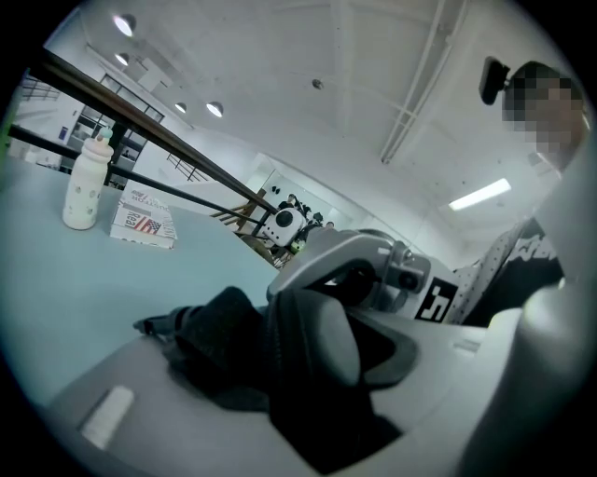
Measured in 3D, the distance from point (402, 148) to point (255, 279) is 3.20 m.
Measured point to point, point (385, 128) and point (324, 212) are 3.12 m apart.
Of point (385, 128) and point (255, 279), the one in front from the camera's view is point (255, 279).
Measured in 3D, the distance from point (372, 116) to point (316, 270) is 3.31 m.
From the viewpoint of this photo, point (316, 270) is 0.10 m away.
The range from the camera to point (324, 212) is 4.79 m.
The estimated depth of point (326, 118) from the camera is 2.75 m.
